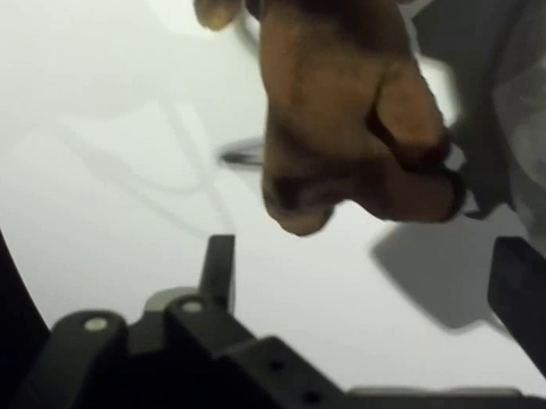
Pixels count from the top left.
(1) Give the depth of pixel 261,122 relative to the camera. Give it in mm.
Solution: 339 mm.
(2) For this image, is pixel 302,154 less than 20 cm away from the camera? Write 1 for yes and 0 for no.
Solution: 0
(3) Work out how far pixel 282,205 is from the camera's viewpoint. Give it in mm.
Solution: 249 mm.
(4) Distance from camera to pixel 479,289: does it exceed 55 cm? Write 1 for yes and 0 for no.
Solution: 0
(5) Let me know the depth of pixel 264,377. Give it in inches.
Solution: 3.6 in.
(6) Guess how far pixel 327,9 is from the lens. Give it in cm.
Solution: 22.7 cm.
